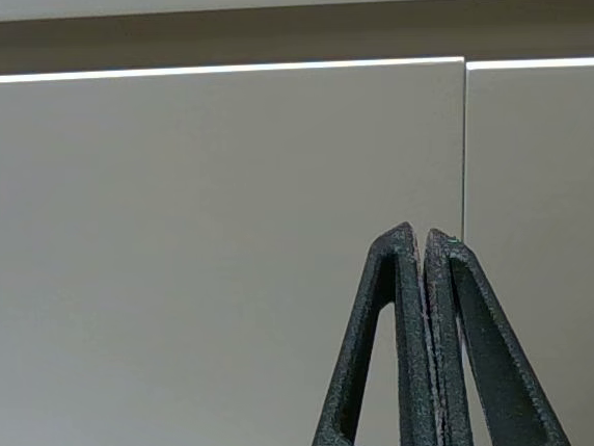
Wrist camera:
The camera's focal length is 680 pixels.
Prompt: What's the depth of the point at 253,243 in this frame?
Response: 347 millimetres.

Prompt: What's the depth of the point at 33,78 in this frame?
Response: 305 millimetres.

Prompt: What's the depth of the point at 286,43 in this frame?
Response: 280 millimetres.

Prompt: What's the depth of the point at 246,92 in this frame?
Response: 290 millimetres.

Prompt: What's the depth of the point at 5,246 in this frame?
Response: 378 millimetres.

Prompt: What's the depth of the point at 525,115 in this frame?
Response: 274 millimetres.

